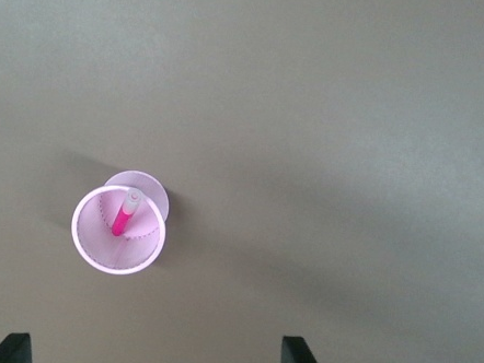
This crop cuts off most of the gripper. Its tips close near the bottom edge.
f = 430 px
Move the end effector until it points at the pink marker seen at (133, 199) — how far in each direction, sideways and vertical in cm? Left by 3.6 cm and up by 4.4 cm.
How far is it, along the gripper's heading, from the fingertips to the pink marker seen at (133, 199) in cm? 22.5 cm.
